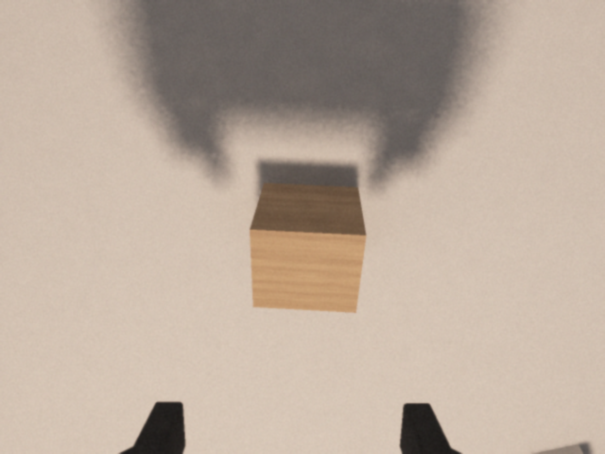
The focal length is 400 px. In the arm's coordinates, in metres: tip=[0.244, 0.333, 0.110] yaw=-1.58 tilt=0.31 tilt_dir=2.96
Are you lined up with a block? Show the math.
Block: at (307, 248)
Where the gripper would land: (303, 279)
Offset right in the image ≈ 0.002 m
Offset up in the image ≈ 0.019 m
Image right, in the arm's axes = (cos(yaw), sin(yaw)) = (cos(-1.58), sin(-1.58)) = (-0.009, -1.000)
Image up, in the arm's axes = (-sin(yaw), cos(yaw)) = (1.000, -0.009)
Move = offset right * image right + offset up * image up = 0.002 * (-0.009, -1.000) + 0.019 * (1.000, -0.009) = (0.019, -0.002) m
Target = tip + move = (0.244, 0.333) + (0.019, -0.002) = (0.263, 0.331) m
Length of the move = sqrt(0.019^2 + (-0.002)^2) = 0.019 m
Lined up (within 0.02 m)? 0.019 < 0.02, so yes
